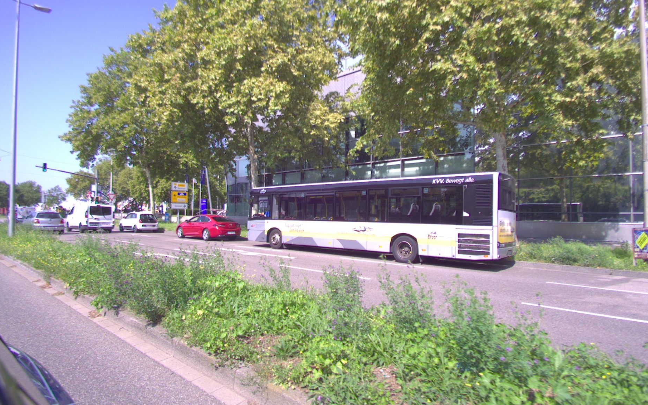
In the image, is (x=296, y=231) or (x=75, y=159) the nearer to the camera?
(x=296, y=231)

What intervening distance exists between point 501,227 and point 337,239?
17.7 feet

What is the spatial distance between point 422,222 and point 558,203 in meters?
13.7

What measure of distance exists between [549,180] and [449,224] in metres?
13.8

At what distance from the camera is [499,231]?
9.30 metres

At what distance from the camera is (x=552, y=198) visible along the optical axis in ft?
65.8

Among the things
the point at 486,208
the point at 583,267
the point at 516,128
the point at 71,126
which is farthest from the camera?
the point at 71,126

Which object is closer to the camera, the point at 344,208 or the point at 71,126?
the point at 344,208

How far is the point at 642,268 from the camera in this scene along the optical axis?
9675 millimetres

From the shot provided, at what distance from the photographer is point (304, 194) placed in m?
16.1

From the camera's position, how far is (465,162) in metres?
35.8

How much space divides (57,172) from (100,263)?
3573 centimetres

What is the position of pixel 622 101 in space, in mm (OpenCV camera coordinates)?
(10316, -3407, 12282)

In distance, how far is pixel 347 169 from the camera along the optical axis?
76.6 ft

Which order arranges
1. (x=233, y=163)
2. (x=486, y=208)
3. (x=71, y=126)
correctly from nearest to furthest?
(x=486, y=208) < (x=233, y=163) < (x=71, y=126)

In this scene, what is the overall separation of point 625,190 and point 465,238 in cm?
1413

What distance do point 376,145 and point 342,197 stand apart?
3.28 m

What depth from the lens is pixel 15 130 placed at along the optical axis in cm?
1444

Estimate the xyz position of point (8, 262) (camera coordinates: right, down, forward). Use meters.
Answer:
(-8.73, 1.60, 9.42)

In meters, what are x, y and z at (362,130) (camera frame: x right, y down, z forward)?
(1.88, -3.43, 17.16)

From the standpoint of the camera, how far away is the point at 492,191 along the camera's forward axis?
959 cm

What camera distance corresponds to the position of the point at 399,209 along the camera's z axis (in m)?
11.8

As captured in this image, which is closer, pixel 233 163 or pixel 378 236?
pixel 378 236
